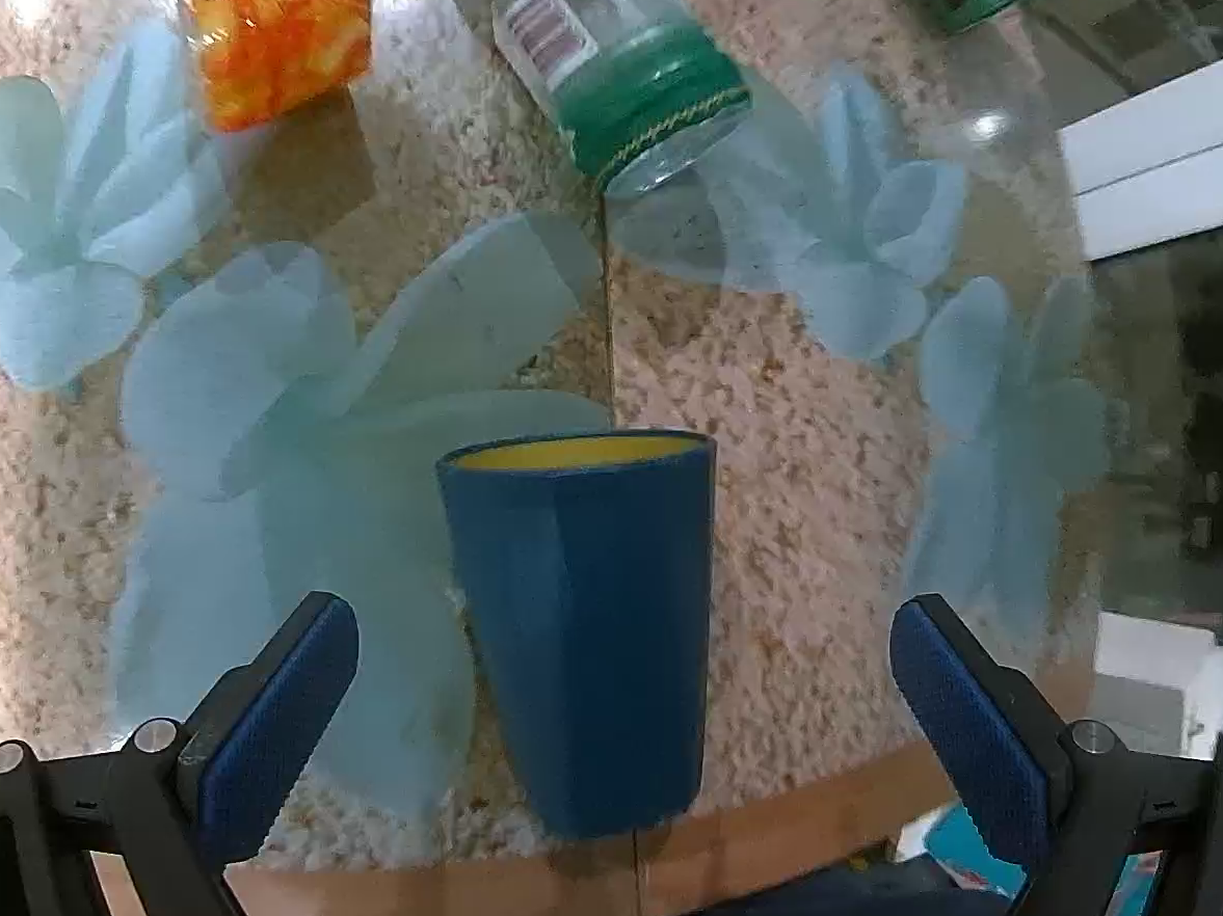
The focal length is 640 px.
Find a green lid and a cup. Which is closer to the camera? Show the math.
Green lid: pixel (667, 80), depth ≈ 16.8 cm
Cup: pixel (581, 540), depth ≈ 14.1 cm
Depths: 14.1 < 16.8
Closer to the camera: cup
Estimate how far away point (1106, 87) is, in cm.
177.7
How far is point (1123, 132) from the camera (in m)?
0.526
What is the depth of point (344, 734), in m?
0.185
